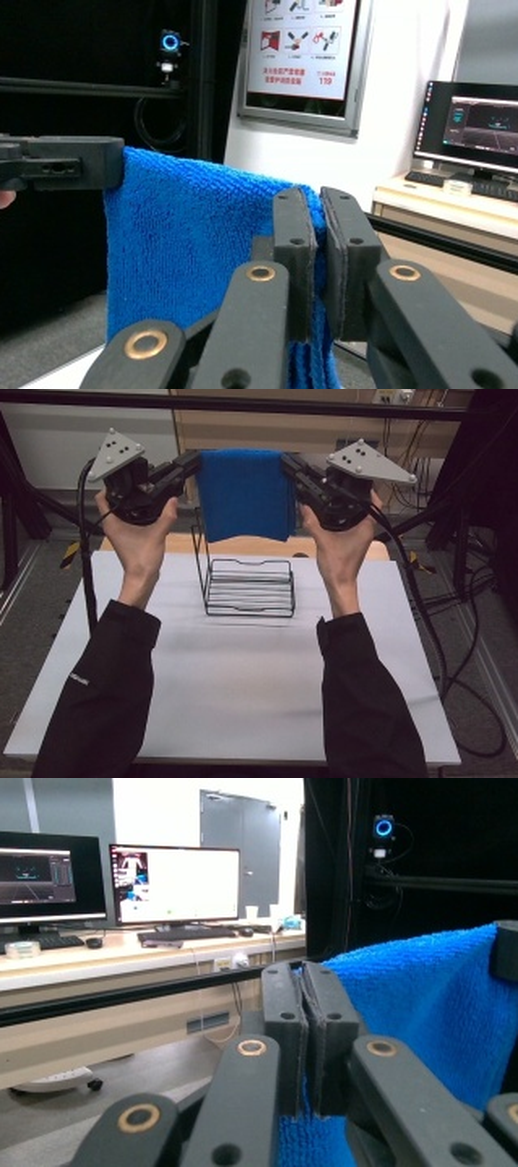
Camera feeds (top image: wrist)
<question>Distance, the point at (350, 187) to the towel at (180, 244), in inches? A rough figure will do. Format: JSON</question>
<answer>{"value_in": 52}</answer>
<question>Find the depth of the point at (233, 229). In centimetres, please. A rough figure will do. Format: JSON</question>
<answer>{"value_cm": 14}</answer>
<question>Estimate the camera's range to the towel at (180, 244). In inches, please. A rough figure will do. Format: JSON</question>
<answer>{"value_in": 7}</answer>
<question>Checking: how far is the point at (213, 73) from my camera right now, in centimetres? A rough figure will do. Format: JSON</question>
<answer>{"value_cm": 150}</answer>
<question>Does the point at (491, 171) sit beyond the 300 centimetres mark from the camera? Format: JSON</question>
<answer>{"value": false}</answer>
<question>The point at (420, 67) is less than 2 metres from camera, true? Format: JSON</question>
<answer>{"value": true}</answer>
